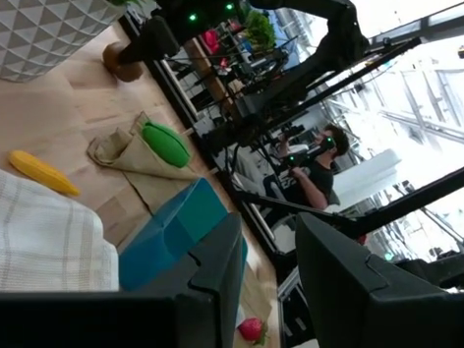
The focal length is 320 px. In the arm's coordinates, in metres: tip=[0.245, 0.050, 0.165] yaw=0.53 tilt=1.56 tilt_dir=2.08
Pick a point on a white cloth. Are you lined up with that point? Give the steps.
White cloth: at (17, 241)
Going straight down, the gripper lands: left of the image
Gap right in the image ≈ -0.033 m, ignoring height (the point only appears right of the landing spot because of the viewpoint)
Gap up in the image ≈ 0.075 m
Image right, in the arm's axes = (cos(yaw), sin(yaw)) = (cos(0.53), sin(0.53)) = (0.863, 0.506)
Image up, in the arm's axes = (-sin(yaw), cos(yaw)) = (-0.506, 0.863)
Move = gap right * image right + gap up * image up = -0.033 * (0.863, 0.506) + 0.075 * (-0.506, 0.863) = (-0.066, 0.048) m
New position = tip + move = (0.245, 0.050) + (-0.066, 0.048) = (0.179, 0.098) m
Distance to move = sqrt((-0.066)^2 + 0.048^2) = 0.082 m
Lined up (within 0.02 m)? 0.082 >= 0.02, so no
